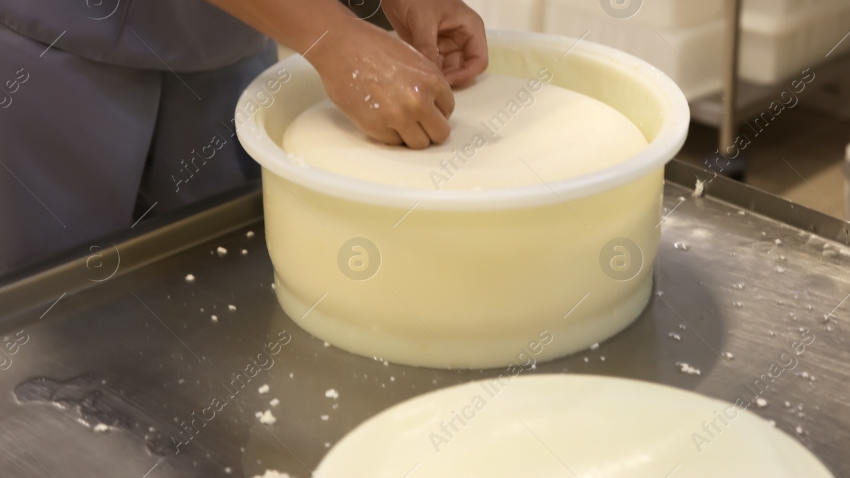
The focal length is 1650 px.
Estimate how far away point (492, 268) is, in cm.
126.1
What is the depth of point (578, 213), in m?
1.258
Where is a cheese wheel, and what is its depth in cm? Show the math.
Location: (478, 141)
Opposite edges: (286, 150), (638, 131)
Apparent span = √((638 - 286)² + (150 - 131)²) = 353 px
Actual span ≈ 29.2 cm
Distance = focal length · actual span / apparent span = 1650 · 29.2 / 353 = 136.5 cm
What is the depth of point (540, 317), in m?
1.294
